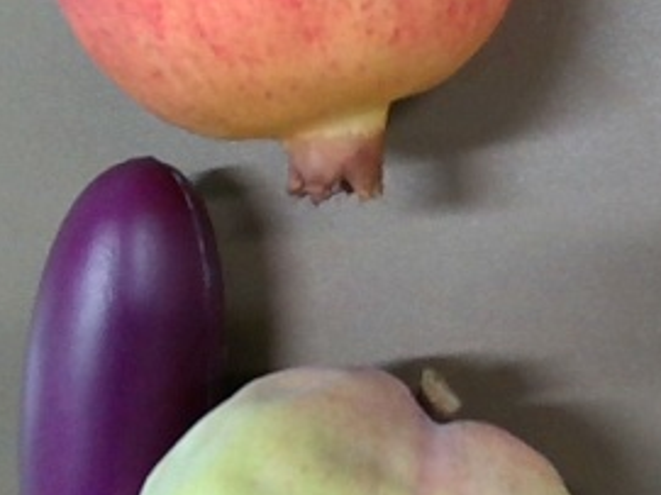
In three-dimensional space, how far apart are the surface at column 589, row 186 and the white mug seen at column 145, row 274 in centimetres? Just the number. white mug not visible
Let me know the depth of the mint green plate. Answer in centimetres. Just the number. not in this picture
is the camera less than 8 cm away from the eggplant no
